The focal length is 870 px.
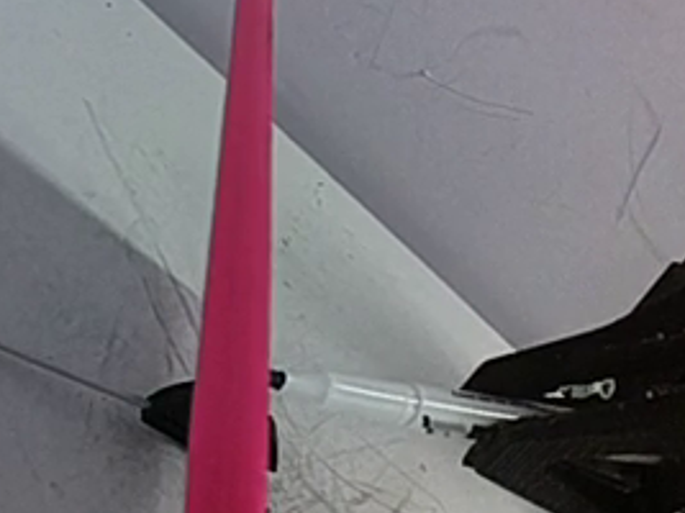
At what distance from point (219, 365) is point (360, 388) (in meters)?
0.096

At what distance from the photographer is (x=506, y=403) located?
18.8 cm

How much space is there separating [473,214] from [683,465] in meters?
0.547

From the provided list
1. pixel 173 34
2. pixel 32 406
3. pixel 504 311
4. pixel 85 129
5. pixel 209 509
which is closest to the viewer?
pixel 209 509

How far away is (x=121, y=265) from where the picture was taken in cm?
47.4

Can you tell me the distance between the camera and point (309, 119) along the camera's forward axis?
735 millimetres

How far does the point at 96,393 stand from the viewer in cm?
40.3

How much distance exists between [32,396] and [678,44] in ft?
1.771

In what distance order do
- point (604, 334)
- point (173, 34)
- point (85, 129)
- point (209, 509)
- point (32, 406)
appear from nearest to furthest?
point (209, 509), point (604, 334), point (32, 406), point (85, 129), point (173, 34)

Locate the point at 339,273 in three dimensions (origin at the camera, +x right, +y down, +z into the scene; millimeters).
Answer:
(-2, 12, 635)

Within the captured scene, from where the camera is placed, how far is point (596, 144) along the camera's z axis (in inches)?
27.26

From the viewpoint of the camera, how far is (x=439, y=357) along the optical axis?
65.4 cm

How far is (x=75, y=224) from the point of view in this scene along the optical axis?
1.535ft

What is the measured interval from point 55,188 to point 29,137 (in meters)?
0.040

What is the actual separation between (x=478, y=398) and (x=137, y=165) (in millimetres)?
406

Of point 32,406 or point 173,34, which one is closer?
point 32,406

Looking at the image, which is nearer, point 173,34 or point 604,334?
point 604,334

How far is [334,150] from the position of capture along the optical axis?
0.740 meters

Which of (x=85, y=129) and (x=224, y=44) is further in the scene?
(x=224, y=44)

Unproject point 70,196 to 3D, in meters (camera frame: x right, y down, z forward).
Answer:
(-0.155, -0.033, 0.481)

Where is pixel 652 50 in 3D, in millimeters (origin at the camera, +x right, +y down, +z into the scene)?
(250, -156, 654)

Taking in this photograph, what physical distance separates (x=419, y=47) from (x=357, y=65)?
5.4cm

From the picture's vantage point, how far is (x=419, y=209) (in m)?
0.744
